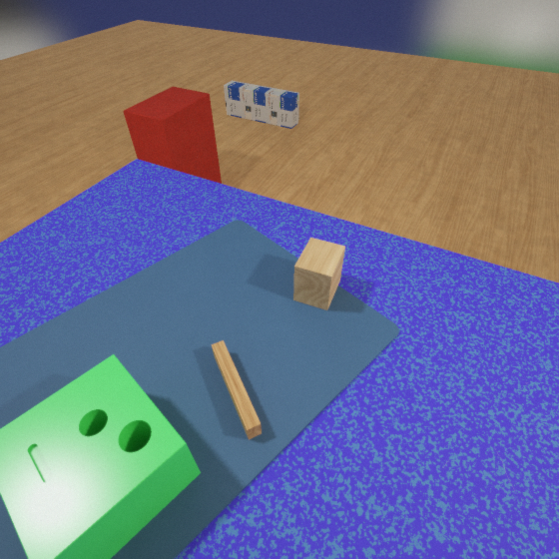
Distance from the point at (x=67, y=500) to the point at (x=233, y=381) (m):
0.140 m
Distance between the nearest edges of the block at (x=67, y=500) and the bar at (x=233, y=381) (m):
0.044 m
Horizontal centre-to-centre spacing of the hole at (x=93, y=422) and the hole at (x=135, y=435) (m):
0.033 m
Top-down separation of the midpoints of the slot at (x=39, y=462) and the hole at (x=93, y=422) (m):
0.037 m
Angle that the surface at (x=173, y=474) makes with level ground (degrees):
90°
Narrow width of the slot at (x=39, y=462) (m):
0.006 m
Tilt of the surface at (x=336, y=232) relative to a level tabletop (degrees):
0°
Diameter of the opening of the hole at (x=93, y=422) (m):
0.019 m
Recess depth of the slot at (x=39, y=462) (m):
0.003 m
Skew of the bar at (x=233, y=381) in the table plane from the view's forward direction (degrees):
25°
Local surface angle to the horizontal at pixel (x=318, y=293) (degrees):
90°
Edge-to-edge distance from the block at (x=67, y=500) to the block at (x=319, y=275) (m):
0.182 m
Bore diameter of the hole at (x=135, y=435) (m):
0.022 m
